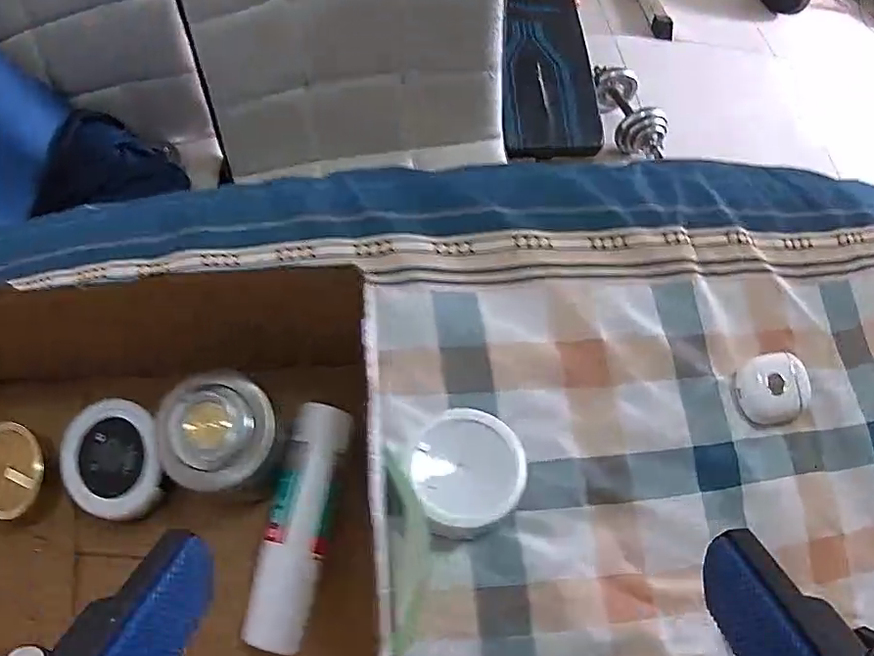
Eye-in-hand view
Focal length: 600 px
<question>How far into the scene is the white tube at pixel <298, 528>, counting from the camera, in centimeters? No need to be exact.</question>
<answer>29 centimeters</answer>
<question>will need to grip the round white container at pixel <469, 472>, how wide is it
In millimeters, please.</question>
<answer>62 millimeters</answer>
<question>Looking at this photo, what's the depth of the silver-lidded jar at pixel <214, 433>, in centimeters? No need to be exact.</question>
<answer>28 centimeters</answer>
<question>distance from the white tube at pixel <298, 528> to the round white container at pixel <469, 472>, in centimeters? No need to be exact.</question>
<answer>9 centimeters</answer>
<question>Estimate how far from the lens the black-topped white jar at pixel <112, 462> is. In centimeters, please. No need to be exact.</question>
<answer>30 centimeters</answer>
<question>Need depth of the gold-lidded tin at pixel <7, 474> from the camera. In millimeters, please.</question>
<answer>290 millimeters</answer>
